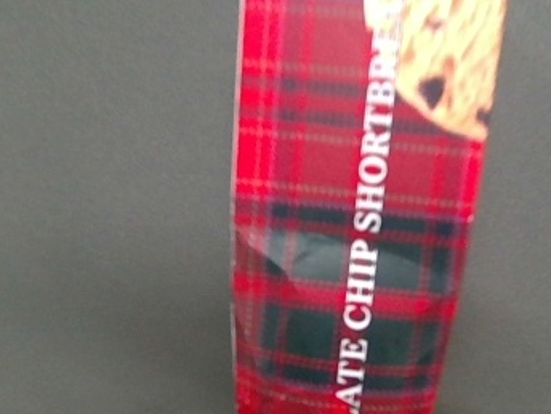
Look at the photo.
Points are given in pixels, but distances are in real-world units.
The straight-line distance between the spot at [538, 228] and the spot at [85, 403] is 0.161 meters.
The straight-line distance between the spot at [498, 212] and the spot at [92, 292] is 0.133 meters.
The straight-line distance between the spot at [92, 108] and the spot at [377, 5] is 0.127 meters.
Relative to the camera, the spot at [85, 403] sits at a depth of 0.218 meters.
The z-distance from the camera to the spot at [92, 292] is 0.210 meters.
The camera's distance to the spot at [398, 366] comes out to 0.106 meters.
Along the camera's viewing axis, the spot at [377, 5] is 0.094 meters out.
